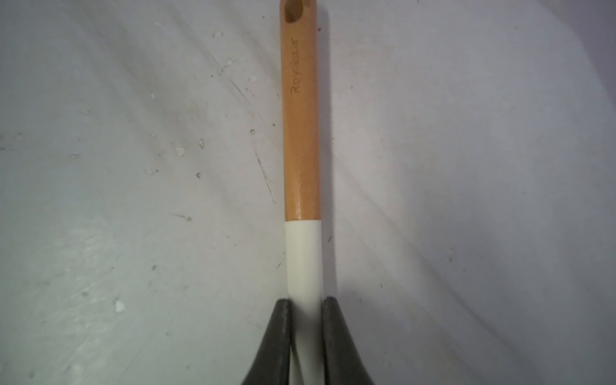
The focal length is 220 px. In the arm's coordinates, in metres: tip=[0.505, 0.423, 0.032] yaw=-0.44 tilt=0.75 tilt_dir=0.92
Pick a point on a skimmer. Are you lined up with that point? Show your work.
Skimmer: at (300, 133)
Going straight down, the gripper lands at: (302, 306)
Offset right in the picture ≈ -0.006 m
Offset up in the picture ≈ 0.074 m
Picture right, in the arm's axes = (cos(yaw), sin(yaw)) = (cos(-0.44), sin(-0.44)) = (0.905, -0.426)
Picture up, in the arm's axes = (-sin(yaw), cos(yaw)) = (0.426, 0.905)
Move = offset right × picture right + offset up × picture up = -0.006 × (0.905, -0.426) + 0.074 × (0.426, 0.905) = (0.026, 0.070) m
Target = tip + move = (0.505, 0.423) + (0.026, 0.070) = (0.531, 0.493) m
Length of the move = √(0.026² + 0.070²) = 0.075 m
Lined up (within 0.02 m)? 0.075 ≥ 0.02, so no
